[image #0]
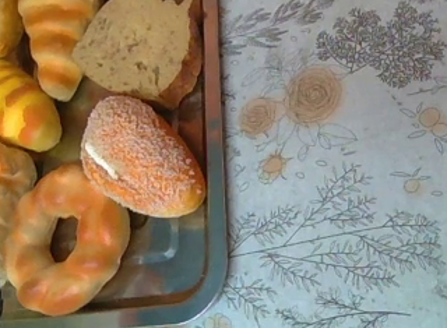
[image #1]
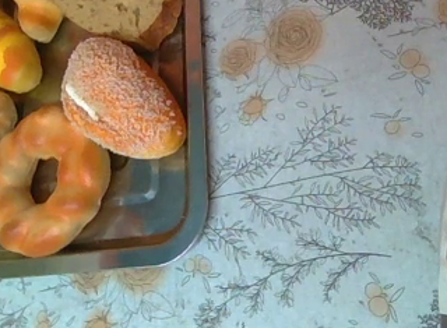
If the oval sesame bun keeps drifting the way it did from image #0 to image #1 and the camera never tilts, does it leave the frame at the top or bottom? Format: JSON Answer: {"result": "top"}
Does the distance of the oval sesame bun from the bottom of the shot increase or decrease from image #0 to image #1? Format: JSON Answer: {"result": "increase"}
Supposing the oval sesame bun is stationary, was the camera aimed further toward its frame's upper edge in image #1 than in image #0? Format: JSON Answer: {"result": "no"}
